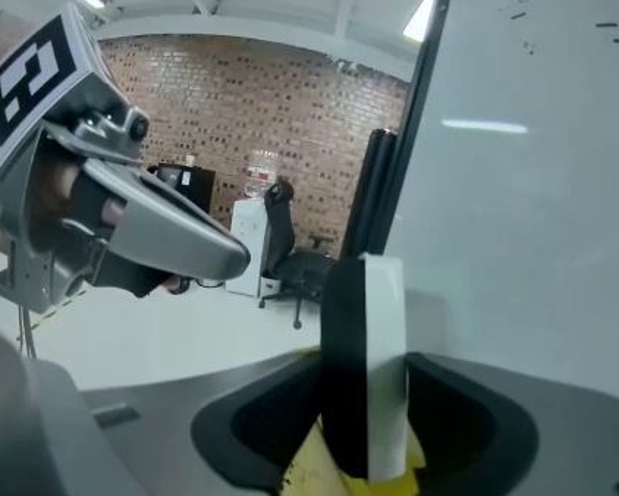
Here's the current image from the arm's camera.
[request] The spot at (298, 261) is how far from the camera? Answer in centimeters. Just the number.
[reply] 192.2
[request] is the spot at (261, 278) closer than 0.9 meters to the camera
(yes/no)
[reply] No.
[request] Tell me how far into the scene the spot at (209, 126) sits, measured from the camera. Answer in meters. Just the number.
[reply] 2.098
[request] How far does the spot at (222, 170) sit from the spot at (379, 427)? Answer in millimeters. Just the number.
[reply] 2466
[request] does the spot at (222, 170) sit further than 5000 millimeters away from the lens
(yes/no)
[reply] No.
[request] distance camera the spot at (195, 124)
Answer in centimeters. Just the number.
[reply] 209.2
